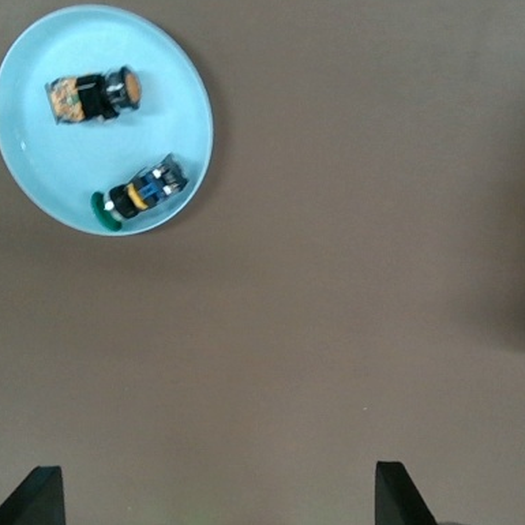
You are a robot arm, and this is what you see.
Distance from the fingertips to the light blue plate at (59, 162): 374 mm.
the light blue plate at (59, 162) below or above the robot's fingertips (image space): Above.
